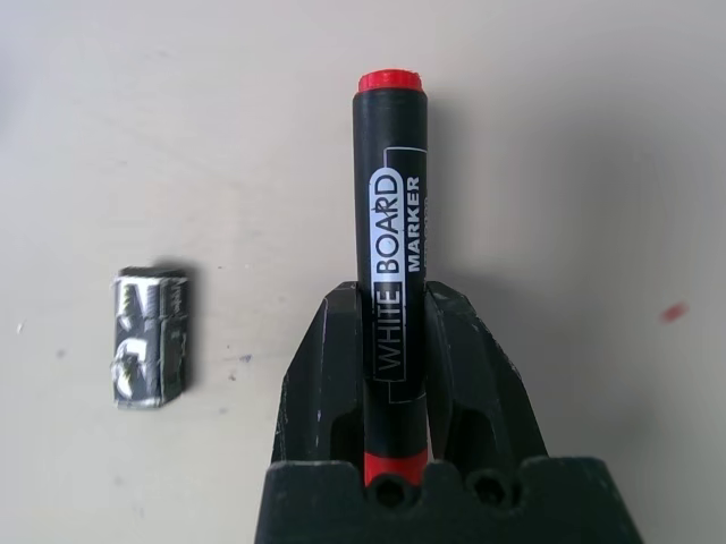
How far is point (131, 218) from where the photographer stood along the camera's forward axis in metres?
0.145

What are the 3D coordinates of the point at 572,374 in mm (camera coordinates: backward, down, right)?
(-131, 31, 65)

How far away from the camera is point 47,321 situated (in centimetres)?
14.8

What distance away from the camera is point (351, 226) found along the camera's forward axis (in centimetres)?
13.6

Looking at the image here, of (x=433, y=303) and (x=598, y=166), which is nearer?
(x=433, y=303)

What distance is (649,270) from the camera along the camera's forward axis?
5.14 inches

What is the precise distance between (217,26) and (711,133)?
6.19 inches

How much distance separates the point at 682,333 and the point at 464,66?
103 mm

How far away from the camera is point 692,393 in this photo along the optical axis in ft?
0.424

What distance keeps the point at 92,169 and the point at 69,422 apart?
0.085 metres

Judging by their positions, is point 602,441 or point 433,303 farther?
point 602,441

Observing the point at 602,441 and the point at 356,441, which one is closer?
the point at 356,441

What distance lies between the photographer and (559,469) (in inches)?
2.41

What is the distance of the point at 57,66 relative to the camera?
0.495ft

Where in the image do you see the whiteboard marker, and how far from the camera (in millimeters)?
(393,228), 103 millimeters

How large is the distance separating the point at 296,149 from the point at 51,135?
8.6 cm

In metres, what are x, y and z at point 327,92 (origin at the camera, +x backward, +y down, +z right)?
(-0.139, -0.056, -0.009)

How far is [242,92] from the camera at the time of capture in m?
0.142
